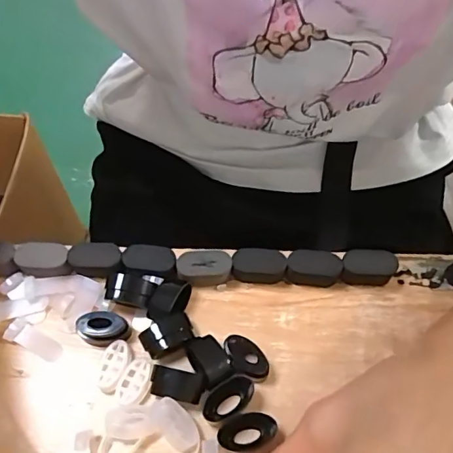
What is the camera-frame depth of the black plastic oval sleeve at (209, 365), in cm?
30.3
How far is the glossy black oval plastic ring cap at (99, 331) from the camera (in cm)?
31.0
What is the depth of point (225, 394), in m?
0.284
